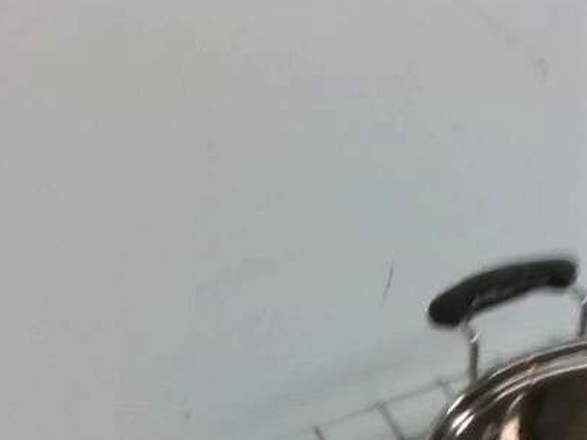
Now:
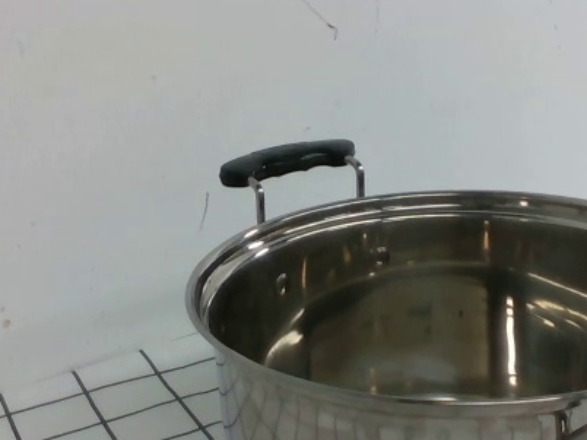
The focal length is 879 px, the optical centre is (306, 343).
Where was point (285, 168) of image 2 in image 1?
[500, 297]
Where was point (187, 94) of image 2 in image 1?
[378, 178]
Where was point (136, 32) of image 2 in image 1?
[328, 124]
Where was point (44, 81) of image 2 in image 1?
[231, 186]
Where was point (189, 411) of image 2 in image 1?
out of view
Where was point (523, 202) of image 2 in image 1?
out of view
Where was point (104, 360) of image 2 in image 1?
out of view
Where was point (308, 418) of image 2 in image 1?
out of view
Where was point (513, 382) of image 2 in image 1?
out of view
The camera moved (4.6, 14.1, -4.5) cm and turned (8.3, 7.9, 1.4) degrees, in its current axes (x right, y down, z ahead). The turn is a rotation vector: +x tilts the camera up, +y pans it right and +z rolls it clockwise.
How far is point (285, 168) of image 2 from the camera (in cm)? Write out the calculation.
In image 1: (500, 297)
Lens distortion: small
Without the rotation = (500, 297) rotated by (-8.3, -7.9, -1.4) degrees = (376, 421)
Parallax in y = 421 − 168 = 253 px
Pixels from centre = 421 − 343 = 78 px
Depth = (focal length × move down − pixels from centre × move ahead) / parallax = (879 × 14.1 − 78 × (-4.5)) / 253 = (12393.9 − (-351)) / 253 = 12744.9 / 253 = 50.4 cm
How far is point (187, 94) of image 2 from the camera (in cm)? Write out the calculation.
In image 1: (378, 178)
Lens distortion: small
Without the rotation = (378, 178) rotated by (-8.3, -7.9, -1.4) degrees = (254, 307)
Parallax in y = 307 − 94 = 213 px
Pixels from centre = 307 − 343 = -36 px
Depth = (focal length × move down − pixels from centre × move ahead) / parallax = (879 × 14.1 − (-36) × (-4.5)) / 213 = (12393.9 − 162) / 213 = 12231.9 / 213 = 57.4 cm
